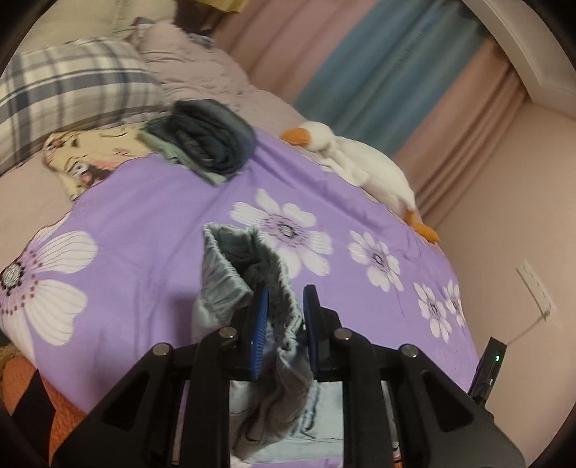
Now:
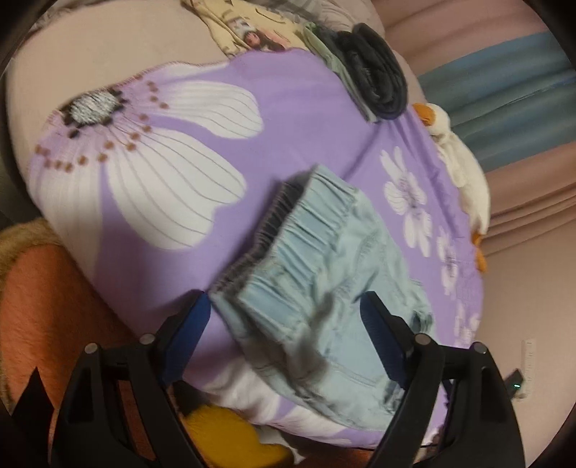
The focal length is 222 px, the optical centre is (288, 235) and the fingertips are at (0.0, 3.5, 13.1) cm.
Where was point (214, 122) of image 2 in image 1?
[65, 265]
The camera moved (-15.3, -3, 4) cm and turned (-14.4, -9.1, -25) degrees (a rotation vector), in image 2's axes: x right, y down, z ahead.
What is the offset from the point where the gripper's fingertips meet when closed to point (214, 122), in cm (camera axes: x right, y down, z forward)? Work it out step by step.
In image 1: (65, 265)
Lens distortion: too large to triangulate
Depth ≈ 13.6 cm
Right of the camera ≈ -5.2 cm
Down from the camera ≈ -8.0 cm
Offset = (right, down, depth) - fingertips = (-5.2, -8.0, 13.6) - (0.0, 3.5, 13.1) = (-5.2, -11.5, 0.5) cm
Between the fingers? no
